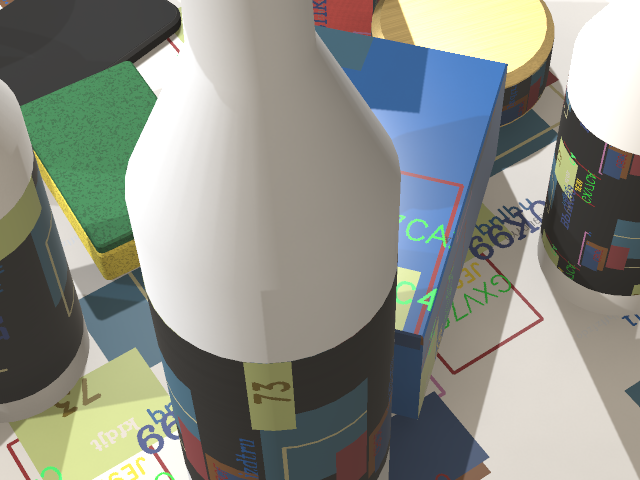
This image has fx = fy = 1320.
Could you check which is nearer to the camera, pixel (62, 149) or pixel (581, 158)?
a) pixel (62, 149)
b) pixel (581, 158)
b)
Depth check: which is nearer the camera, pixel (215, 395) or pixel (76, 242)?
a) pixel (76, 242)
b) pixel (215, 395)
b)
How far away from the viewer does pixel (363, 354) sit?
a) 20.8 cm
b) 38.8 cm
b)
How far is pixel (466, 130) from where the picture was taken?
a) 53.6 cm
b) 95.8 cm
a)
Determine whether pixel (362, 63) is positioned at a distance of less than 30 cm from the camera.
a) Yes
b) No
b)
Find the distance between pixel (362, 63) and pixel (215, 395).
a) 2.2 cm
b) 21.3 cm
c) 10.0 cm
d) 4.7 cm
b)
